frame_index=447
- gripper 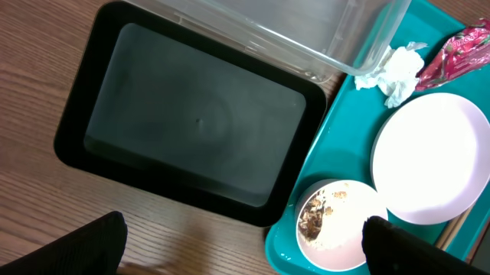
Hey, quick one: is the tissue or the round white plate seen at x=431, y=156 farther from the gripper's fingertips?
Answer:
The round white plate
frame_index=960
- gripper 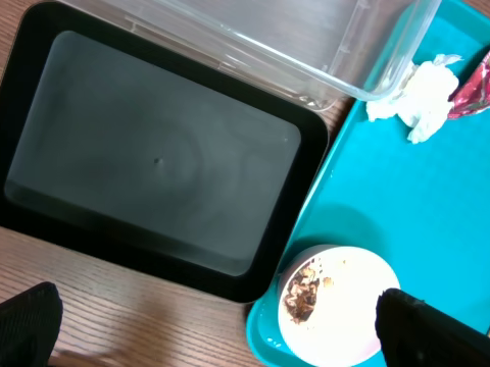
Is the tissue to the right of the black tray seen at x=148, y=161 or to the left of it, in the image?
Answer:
Right
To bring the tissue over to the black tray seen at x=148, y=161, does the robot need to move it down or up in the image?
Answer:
Down
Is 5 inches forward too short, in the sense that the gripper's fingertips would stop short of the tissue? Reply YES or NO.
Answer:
YES
